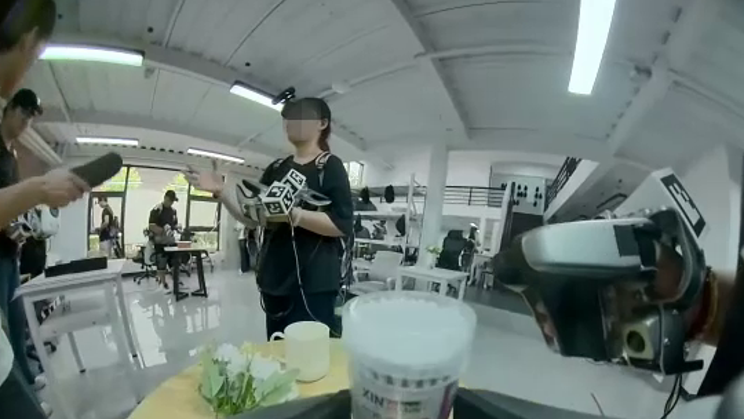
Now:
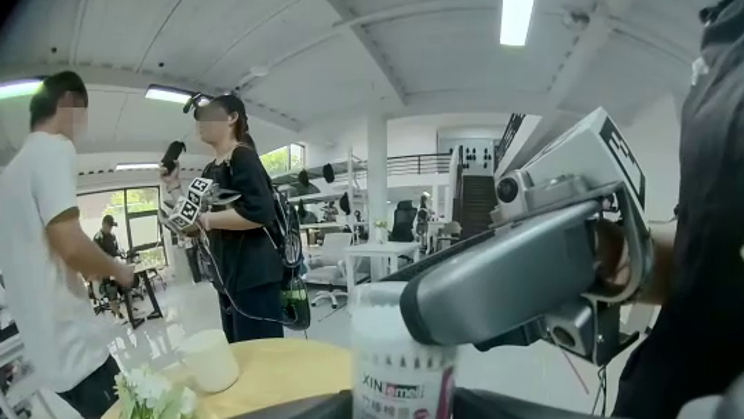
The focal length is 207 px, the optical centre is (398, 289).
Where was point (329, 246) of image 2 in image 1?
[379, 262]
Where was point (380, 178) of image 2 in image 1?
[437, 205]
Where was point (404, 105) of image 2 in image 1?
[468, 138]
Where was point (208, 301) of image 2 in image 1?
[249, 291]
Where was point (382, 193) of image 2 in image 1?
[437, 220]
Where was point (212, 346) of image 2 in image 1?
[319, 338]
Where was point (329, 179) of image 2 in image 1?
[389, 200]
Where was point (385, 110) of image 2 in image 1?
[449, 141]
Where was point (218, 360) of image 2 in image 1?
[315, 352]
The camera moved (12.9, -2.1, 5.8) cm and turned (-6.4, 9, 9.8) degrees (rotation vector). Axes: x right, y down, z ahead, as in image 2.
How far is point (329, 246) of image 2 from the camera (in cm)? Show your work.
In image 1: (379, 262)
Lens distortion: small
Without the rotation = (379, 262) rotated by (6.4, -9, -9.8) degrees = (338, 244)
Parallax in x = 338 - 329 = 9 px, too small to triangulate
Depth by eye ≈ 261.4 cm
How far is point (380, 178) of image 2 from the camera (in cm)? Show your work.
In image 1: (437, 205)
Lens distortion: too large to triangulate
Depth by eye ≈ 274.8 cm
